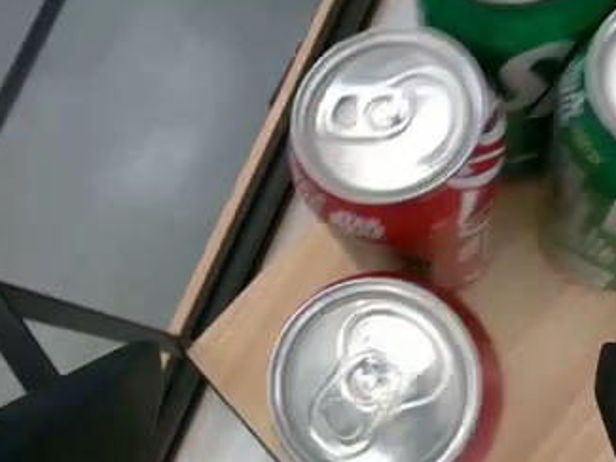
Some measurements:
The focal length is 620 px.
**Question:** Distance from camera: which is greater, the spot at x=385, y=139 or the spot at x=141, y=146?
**Answer:** spot at x=141, y=146

**Question:** What's the camera's distance to the spot at x=357, y=449 in millimeters?
**Answer:** 147

**Question:** How far does the spot at x=59, y=19 lie from the point of view of this shot in millimeters?
**Answer:** 1587

**Question:** What's the depth of the spot at x=599, y=105 in this frame in millimeters?
**Answer:** 157

**Question:** In this picture, how far from the camera is the spot at x=579, y=129 in millimeters?
**Answer:** 167

